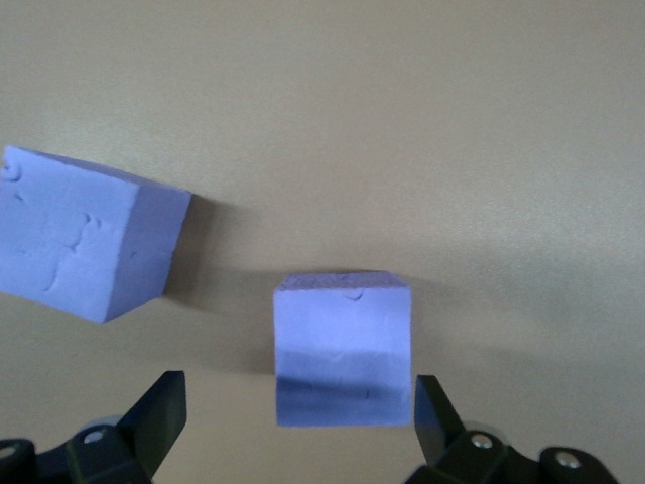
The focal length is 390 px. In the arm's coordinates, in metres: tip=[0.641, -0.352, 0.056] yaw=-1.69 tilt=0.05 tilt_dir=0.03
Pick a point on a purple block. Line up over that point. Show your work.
Purple block: at (91, 229)
Where the gripper would land: (301, 394)
Error right in the image ~ -0.085 m
Error up in the image ~ 0.071 m
Image right, in the arm's axes = (cos(yaw), sin(yaw)) = (cos(-1.69), sin(-1.69)) = (-0.119, -0.993)
Image up, in the arm's axes = (-sin(yaw), cos(yaw)) = (0.993, -0.119)
Move = error right * image right + error up * image up = -0.085 * (-0.119, -0.993) + 0.071 * (0.993, -0.119) = (0.081, 0.076) m
New position = tip + move = (0.641, -0.352) + (0.081, 0.076) = (0.722, -0.276) m
Distance to move = sqrt(0.081**2 + 0.076**2) = 0.111 m
Already lined up (within 0.02 m)? 0.111 >= 0.02, so no
